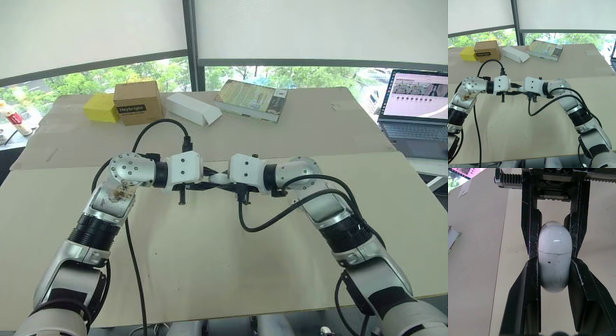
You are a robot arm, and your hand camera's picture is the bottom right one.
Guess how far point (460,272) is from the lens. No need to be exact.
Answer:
roughly 12 inches
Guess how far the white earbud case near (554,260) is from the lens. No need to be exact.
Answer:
roughly 3 inches
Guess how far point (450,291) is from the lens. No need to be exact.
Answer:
roughly 12 inches
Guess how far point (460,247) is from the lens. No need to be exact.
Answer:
roughly 15 inches
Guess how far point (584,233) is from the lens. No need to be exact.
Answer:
roughly 4 inches
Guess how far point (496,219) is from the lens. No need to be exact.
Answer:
roughly 14 inches
